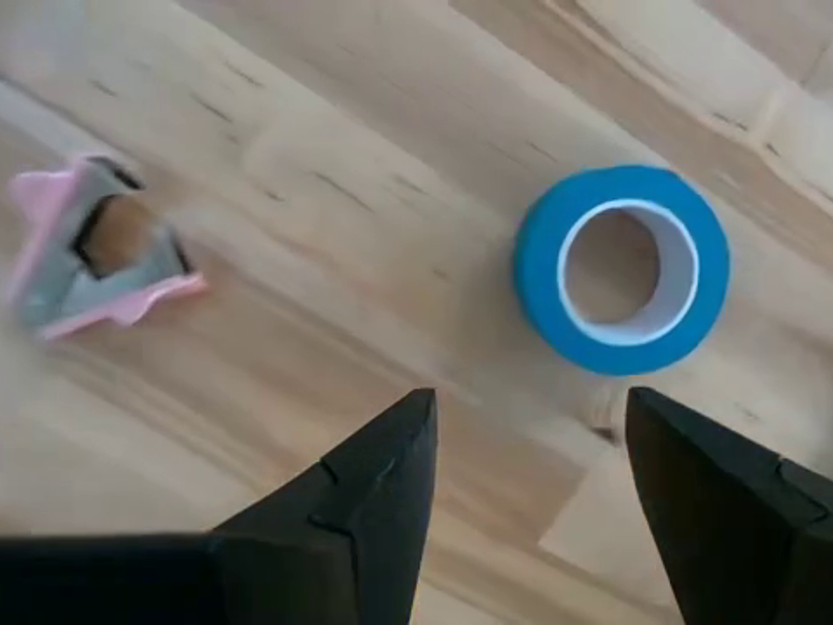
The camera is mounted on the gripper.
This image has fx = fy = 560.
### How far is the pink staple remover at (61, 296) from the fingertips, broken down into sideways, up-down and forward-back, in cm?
left by 14.0 centimeters, then up by 0.2 centimeters, then forward by 6.5 centimeters

